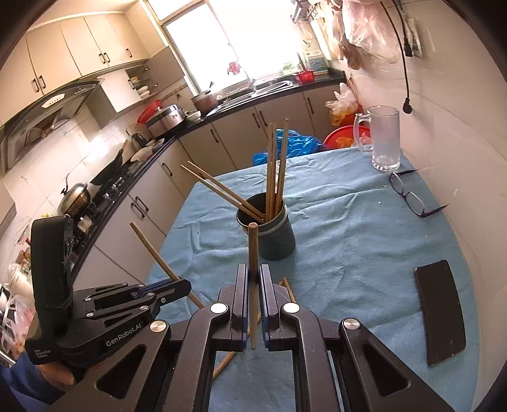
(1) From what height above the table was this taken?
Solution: 29.6 centimeters
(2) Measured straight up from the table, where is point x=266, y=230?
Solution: 8.5 centimeters
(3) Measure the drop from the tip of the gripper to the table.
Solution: 18.8 centimeters
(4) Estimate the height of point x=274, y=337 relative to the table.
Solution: 22.0 centimeters
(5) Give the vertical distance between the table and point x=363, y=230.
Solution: 0.0 centimeters
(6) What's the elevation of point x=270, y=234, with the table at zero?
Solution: 7.5 centimeters
